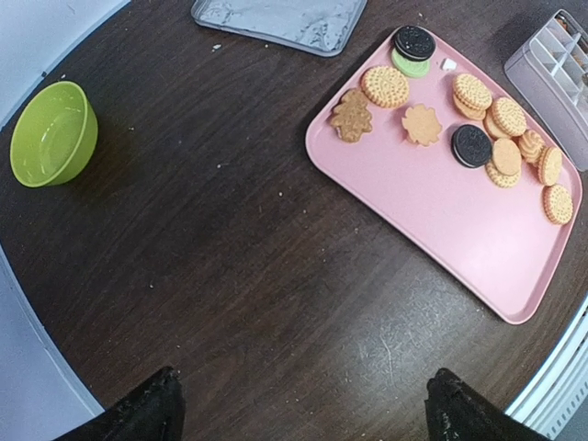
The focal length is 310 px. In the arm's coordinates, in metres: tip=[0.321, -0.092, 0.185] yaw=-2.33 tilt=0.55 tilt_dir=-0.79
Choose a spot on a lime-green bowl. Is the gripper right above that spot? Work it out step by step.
Lime-green bowl: pixel (56, 132)
Spot straight below the gripper: (301, 313)
Error right in the picture ≈ -0.279 m
Error up in the picture ≈ 0.181 m
Picture right, in the arm's axes = (cos(yaw), sin(yaw)) = (cos(-2.33), sin(-2.33)) = (-0.688, -0.725)
Picture up, in the arm's axes = (-sin(yaw), cos(yaw)) = (0.725, -0.688)
Move = error right × picture right + error up × picture up = -0.279 × (-0.688, -0.725) + 0.181 × (0.725, -0.688) = (0.323, 0.078) m
Target = tip + move = (0.321, -0.092) + (0.323, 0.078) = (0.644, -0.014) m
Distance to move = √(0.323² + 0.078²) = 0.332 m
Lined up (within 0.02 m)? 0.332 ≥ 0.02, so no
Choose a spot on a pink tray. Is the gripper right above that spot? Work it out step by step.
Pink tray: pixel (491, 233)
Spot straight below the gripper: (301, 313)
Error right in the picture ≈ 0.195 m
Error up in the picture ≈ 0.072 m
Picture right, in the arm's axes = (cos(yaw), sin(yaw)) = (cos(-2.33), sin(-2.33)) = (-0.688, -0.725)
Picture up, in the arm's axes = (-sin(yaw), cos(yaw)) = (0.725, -0.688)
Move = error right × picture right + error up × picture up = 0.195 × (-0.688, -0.725) + 0.072 × (0.725, -0.688) = (-0.082, -0.191) m
Target = tip + move = (0.321, -0.092) + (-0.082, -0.191) = (0.239, -0.283) m
Distance to move = √((-0.082)² + (-0.191)²) = 0.208 m
Lined up (within 0.02 m)? 0.208 ≥ 0.02, so no
